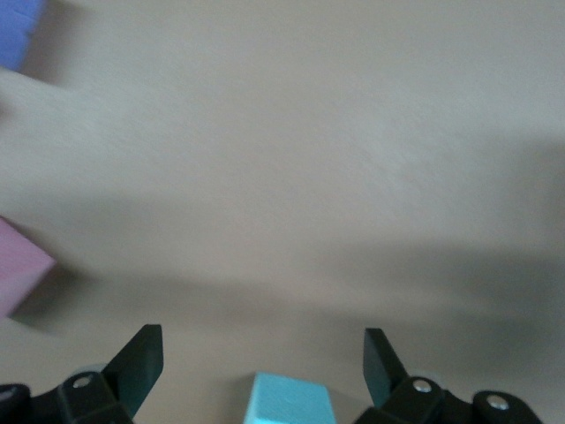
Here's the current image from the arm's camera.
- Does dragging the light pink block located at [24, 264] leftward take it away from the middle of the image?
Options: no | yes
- yes
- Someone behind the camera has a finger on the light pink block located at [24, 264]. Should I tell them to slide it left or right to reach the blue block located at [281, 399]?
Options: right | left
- right
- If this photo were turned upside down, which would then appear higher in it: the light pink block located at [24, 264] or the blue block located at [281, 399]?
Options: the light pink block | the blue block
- the blue block
